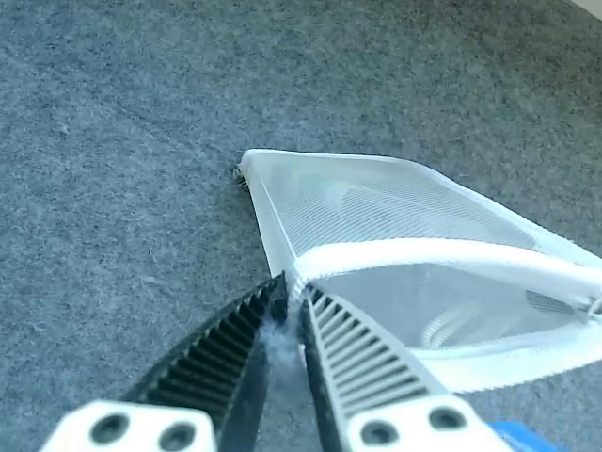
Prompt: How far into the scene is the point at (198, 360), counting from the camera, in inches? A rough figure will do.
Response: I'd say 4 in.

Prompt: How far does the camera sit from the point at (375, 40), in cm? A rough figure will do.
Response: Approximately 33 cm.

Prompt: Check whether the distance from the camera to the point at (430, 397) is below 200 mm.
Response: Yes.

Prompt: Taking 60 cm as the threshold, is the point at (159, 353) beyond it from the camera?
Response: No.

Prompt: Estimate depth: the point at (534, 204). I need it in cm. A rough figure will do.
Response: Maybe 33 cm.

